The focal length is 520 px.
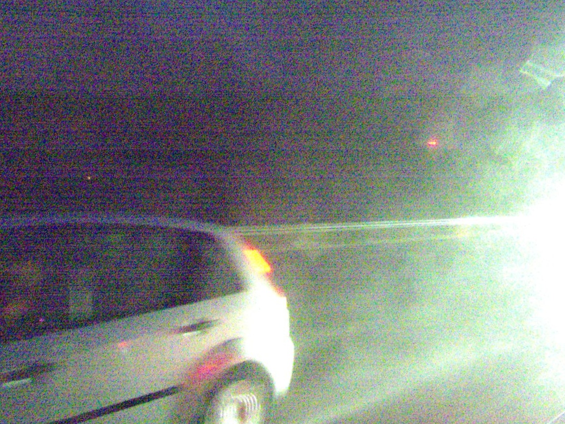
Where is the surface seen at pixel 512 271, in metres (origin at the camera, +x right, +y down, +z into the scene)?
(4.91, 1.23, 11.52)

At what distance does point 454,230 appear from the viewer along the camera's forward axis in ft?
87.0

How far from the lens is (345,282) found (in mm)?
9494

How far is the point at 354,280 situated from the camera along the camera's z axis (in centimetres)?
988

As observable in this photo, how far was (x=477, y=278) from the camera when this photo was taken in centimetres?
1039

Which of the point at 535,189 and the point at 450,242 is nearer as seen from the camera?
the point at 450,242

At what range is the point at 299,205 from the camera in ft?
85.5

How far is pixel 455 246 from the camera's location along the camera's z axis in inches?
685

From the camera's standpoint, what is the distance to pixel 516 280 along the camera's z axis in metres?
10.1

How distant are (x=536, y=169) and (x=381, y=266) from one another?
38.2 meters

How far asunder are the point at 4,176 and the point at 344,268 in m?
11.0

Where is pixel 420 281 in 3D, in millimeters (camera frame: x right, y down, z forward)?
(2569, 1243, 9875)

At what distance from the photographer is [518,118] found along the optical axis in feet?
142

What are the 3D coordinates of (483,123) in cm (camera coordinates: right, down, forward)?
(1545, -654, 4094)

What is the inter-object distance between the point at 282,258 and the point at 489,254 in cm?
618

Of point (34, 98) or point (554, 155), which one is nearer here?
point (34, 98)

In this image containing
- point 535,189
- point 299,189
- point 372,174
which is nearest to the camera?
point 299,189

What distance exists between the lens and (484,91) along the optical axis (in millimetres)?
40138

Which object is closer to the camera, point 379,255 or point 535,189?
point 379,255

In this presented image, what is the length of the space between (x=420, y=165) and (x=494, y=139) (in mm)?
8619

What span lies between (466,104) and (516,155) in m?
13.7

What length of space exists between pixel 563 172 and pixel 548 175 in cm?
1278

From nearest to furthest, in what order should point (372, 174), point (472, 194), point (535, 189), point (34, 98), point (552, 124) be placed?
point (34, 98) < point (372, 174) < point (472, 194) < point (535, 189) < point (552, 124)
